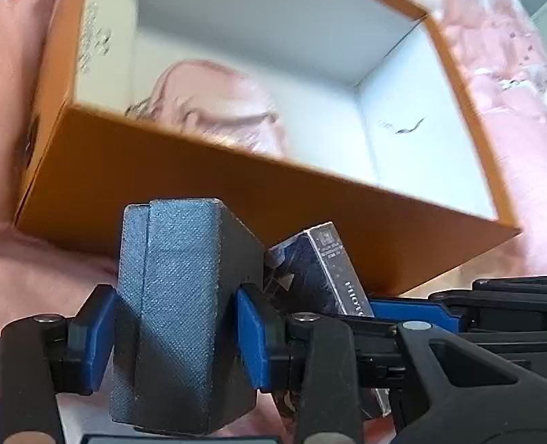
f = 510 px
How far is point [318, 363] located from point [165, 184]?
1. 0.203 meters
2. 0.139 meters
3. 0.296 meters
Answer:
2
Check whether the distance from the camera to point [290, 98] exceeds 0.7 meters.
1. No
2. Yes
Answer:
1
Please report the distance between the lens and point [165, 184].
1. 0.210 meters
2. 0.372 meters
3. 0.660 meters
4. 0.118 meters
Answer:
1
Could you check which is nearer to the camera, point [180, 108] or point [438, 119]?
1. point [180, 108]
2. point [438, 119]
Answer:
1
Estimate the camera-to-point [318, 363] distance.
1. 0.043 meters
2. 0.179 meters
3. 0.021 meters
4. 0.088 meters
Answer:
4
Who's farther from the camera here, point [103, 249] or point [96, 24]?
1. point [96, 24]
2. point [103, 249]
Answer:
1
